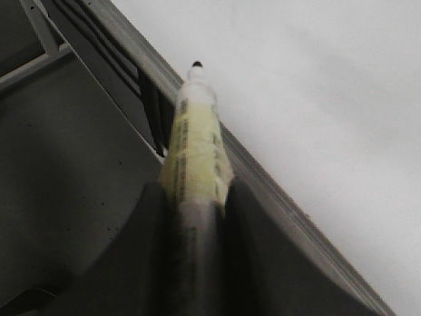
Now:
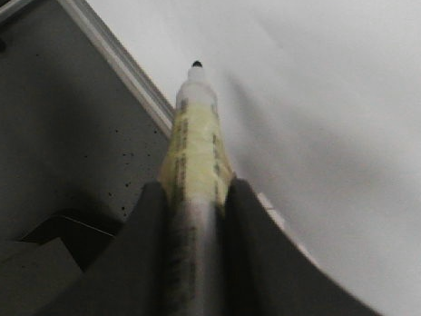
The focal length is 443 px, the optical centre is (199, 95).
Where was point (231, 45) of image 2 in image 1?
[259, 34]
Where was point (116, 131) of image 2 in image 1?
[102, 203]
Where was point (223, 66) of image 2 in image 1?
[251, 54]
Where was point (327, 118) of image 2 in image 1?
[344, 85]
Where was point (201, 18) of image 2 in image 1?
[233, 14]
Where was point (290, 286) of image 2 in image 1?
on the gripper
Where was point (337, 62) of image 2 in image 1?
[353, 34]
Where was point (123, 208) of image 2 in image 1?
hidden
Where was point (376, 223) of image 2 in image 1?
[391, 177]
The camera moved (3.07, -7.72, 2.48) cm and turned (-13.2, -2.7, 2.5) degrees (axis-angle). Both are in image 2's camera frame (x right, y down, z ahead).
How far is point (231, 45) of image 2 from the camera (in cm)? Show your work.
Same point in image 1: (259, 34)
Lens distortion: small
Without the rotation = (259, 34) rotated by (13.2, 2.7, -2.5) degrees = (280, -80)
Shift in y = -80 − 45 = -125 px
Pixels from centre = -80 − 95 = -175 px
Depth = (focal length × move down − pixels from centre × move ahead) ÷ shift = (443 × (-7.72) − (-175) × 2.48) ÷ (-125) = (-3419.96 − (-434)) ÷ (-125) = -2985.96 ÷ (-125) = 23.9 cm
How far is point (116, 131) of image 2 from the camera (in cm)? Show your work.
Same point in image 1: (102, 203)
Lens distortion: small
Without the rotation = (102, 203) rotated by (13.2, 2.7, -2.5) degrees = (129, 102)
Shift in y = 102 − 131 = -29 px
Pixels from centre = 102 − 95 = 7 px
Depth = (focal length × move down − pixels from centre × move ahead) ÷ shift = (443 × (-7.72) − 7 × 2.48) ÷ (-29) = (-3419.96 − 17.36) ÷ (-29) = -3437.32 ÷ (-29) = 118.5 cm
